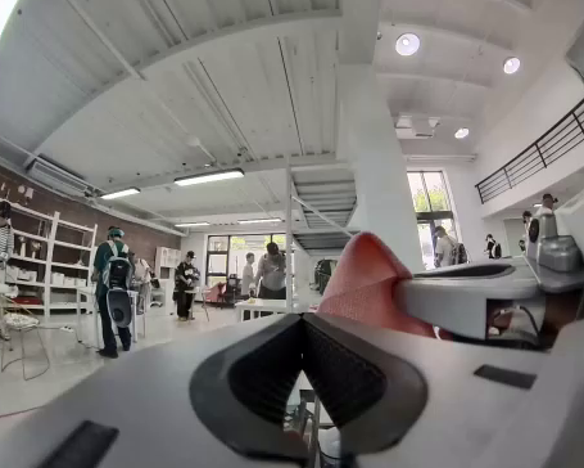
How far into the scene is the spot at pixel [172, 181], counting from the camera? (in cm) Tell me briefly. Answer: The spot at pixel [172, 181] is at a depth of 312.9 cm.
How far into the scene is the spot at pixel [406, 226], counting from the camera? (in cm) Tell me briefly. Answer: The spot at pixel [406, 226] is at a depth of 85.6 cm.
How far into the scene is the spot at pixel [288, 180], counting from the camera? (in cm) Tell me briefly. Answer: The spot at pixel [288, 180] is at a depth of 124.3 cm.
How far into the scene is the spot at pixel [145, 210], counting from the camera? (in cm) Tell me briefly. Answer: The spot at pixel [145, 210] is at a depth of 473.0 cm.
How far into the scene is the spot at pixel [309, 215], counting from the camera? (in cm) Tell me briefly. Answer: The spot at pixel [309, 215] is at a depth of 229.3 cm.
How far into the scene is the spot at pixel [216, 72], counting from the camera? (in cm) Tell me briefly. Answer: The spot at pixel [216, 72] is at a depth of 138.5 cm.
